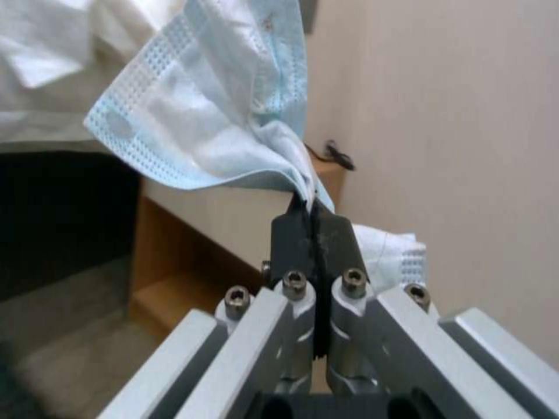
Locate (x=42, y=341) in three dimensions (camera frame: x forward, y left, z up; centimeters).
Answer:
(62.3, 52.7, -21.7)

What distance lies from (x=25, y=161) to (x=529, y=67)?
3.531 ft

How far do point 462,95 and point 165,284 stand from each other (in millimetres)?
860

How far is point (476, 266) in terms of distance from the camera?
716mm

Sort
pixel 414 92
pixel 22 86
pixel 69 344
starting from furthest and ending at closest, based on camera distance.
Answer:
pixel 414 92 → pixel 69 344 → pixel 22 86

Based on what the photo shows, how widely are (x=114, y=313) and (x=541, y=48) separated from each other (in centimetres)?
113.2

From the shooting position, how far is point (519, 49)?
649mm

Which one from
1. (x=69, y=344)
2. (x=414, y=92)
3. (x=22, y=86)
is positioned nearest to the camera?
(x=22, y=86)

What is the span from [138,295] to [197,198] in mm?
300

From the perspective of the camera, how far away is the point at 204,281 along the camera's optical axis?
33.18 inches

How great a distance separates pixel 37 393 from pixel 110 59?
1.620 feet

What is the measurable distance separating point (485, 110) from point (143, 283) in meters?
0.917

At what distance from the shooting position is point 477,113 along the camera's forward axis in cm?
69.3

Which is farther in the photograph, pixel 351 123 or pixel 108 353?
pixel 351 123

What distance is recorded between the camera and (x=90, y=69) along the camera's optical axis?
1.532 ft

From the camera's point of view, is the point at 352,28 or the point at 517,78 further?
the point at 352,28

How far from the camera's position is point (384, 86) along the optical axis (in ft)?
2.580

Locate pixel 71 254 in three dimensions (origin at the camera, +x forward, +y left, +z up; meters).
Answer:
(0.770, 0.571, -0.090)

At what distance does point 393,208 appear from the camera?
79.7 centimetres

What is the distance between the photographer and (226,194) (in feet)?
1.808

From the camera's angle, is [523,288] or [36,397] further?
[523,288]

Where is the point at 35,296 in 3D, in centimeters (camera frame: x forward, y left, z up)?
(70.9, 61.7, -16.2)

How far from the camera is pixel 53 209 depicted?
2.111ft
